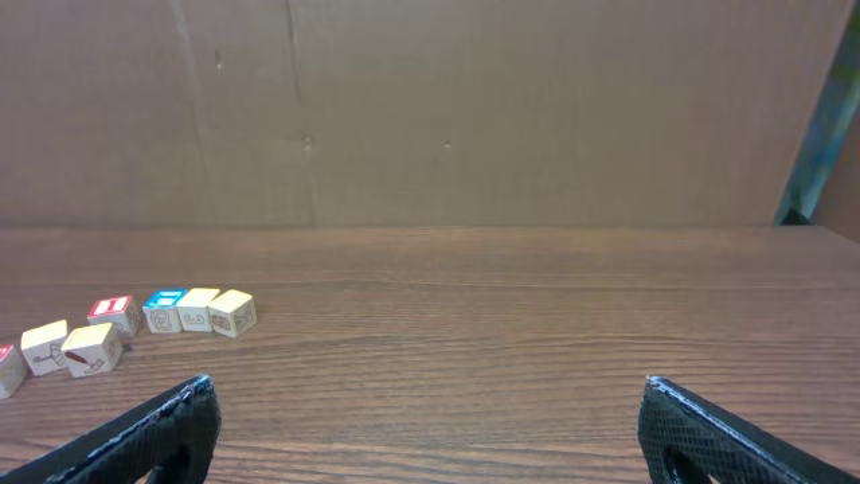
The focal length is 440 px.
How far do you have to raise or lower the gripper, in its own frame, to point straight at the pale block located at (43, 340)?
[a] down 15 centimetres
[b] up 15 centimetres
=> a
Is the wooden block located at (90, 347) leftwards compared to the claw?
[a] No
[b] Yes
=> b
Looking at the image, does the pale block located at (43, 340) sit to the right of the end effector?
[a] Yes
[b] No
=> b
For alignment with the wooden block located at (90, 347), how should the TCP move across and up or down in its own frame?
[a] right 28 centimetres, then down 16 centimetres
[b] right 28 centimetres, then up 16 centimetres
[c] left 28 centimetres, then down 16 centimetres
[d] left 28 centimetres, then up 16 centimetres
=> c
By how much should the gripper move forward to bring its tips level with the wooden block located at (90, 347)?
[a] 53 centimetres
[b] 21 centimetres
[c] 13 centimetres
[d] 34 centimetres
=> b
